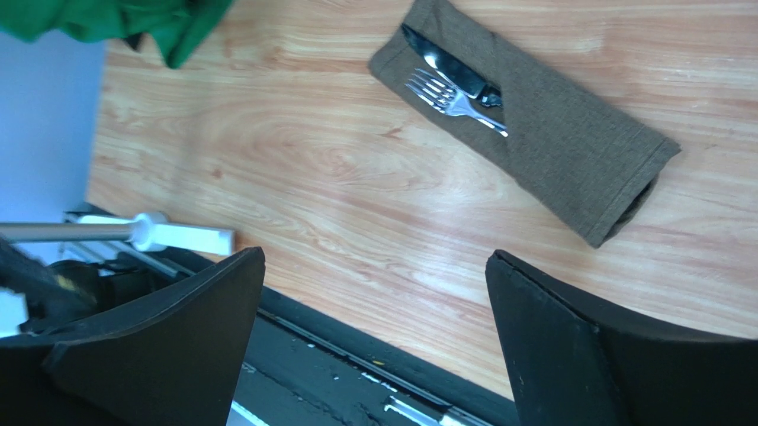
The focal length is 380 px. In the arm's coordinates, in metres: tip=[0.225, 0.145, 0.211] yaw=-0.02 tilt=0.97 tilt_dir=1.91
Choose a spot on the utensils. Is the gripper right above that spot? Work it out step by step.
Utensils: pixel (450, 77)
Spot straight below the gripper: (485, 230)
Error right in the image ~ -0.027 m
Error up in the image ~ 0.132 m
Image right, in the arm's axes = (cos(yaw), sin(yaw)) = (cos(-0.02), sin(-0.02)) = (1.000, -0.020)
Image up, in the arm's axes = (-sin(yaw), cos(yaw)) = (0.020, 1.000)
Move = error right * image right + error up * image up = -0.027 * (1.000, -0.020) + 0.132 * (0.020, 1.000) = (-0.024, 0.133) m
Goal = tip + move = (0.225, 0.145) + (-0.024, 0.133) = (0.201, 0.278) m
Distance to move = sqrt((-0.024)**2 + 0.133**2) = 0.135 m
Lined up (within 0.02 m)? 0.135 >= 0.02, so no
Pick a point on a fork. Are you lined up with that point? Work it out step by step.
Fork: pixel (456, 100)
Spot straight below the gripper: (485, 230)
Error right in the image ~ -0.022 m
Error up in the image ~ 0.113 m
Image right, in the arm's axes = (cos(yaw), sin(yaw)) = (cos(-0.02), sin(-0.02)) = (1.000, -0.020)
Image up, in the arm's axes = (-sin(yaw), cos(yaw)) = (0.020, 1.000)
Move = error right * image right + error up * image up = -0.022 * (1.000, -0.020) + 0.113 * (0.020, 1.000) = (-0.020, 0.113) m
Goal = tip + move = (0.225, 0.145) + (-0.020, 0.113) = (0.205, 0.258) m
Distance to move = sqrt((-0.020)**2 + 0.113**2) = 0.115 m
Lined up (within 0.02 m)? 0.115 >= 0.02, so no
